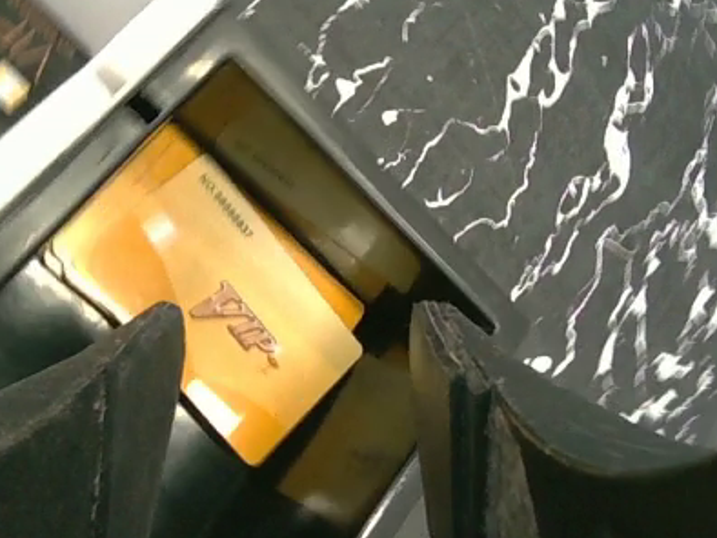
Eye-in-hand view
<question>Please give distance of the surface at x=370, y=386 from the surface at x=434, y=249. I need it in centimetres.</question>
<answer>Approximately 5.6 centimetres</answer>
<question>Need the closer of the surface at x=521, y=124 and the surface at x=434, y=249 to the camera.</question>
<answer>The surface at x=434, y=249</answer>
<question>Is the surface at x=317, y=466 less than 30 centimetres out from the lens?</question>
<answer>Yes</answer>
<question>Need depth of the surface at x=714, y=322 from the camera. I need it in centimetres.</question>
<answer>Approximately 35.8 centimetres</answer>
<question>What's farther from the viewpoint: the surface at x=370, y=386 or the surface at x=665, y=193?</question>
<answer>The surface at x=665, y=193</answer>
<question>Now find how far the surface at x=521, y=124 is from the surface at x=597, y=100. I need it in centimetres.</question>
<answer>Approximately 4.8 centimetres</answer>
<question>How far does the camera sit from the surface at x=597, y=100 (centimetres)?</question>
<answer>Approximately 32.9 centimetres</answer>
